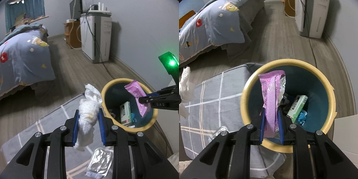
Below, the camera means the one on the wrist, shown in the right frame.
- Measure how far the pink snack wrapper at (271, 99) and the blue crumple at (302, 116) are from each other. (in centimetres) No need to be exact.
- About 27 cm
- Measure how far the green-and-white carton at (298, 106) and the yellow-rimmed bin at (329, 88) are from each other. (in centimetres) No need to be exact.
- About 16 cm
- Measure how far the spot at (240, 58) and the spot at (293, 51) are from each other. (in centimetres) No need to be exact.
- About 43 cm
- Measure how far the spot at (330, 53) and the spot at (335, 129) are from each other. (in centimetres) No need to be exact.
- About 62 cm
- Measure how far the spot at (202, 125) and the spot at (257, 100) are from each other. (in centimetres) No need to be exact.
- About 26 cm
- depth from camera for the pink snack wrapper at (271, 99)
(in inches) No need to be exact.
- About 4 in
